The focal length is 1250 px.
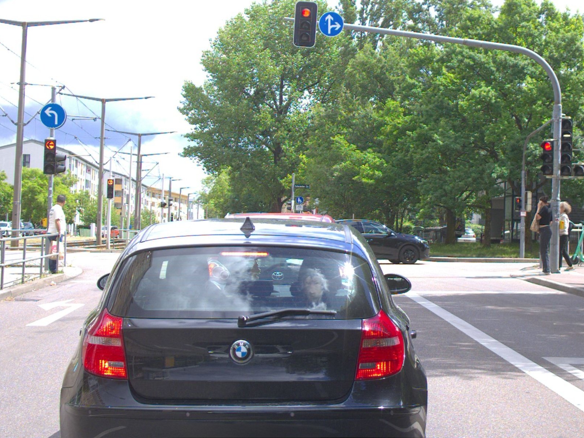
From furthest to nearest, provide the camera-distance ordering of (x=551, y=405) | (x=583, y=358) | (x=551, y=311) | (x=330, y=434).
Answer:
(x=551, y=311), (x=583, y=358), (x=551, y=405), (x=330, y=434)

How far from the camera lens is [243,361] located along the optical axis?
529 cm

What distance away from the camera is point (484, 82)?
63424mm

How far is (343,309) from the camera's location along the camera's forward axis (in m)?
6.57

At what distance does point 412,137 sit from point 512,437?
5747cm

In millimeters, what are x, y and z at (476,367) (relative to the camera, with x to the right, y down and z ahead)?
(1792, 1434, 12119)

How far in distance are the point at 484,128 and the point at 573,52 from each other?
5.46 meters

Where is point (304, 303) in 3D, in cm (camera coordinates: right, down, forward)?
(6, 39, 580)

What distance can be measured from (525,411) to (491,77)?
164 ft

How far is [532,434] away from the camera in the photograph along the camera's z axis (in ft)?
27.8

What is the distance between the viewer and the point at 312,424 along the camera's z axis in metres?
5.28

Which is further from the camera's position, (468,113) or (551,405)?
(468,113)

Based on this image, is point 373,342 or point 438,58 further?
point 438,58

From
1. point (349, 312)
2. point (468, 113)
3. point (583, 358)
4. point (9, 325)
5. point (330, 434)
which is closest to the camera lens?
point (330, 434)

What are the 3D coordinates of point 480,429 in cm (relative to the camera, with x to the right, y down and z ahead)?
(130, 145, 864)

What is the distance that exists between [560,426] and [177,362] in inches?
166

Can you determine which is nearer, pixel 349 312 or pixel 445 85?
pixel 349 312

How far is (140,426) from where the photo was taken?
539 centimetres

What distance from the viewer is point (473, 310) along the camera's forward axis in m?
19.1

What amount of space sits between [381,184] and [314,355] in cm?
6155

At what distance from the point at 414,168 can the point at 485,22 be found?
365 inches

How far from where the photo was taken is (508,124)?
185 ft

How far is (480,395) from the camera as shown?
33.5 feet
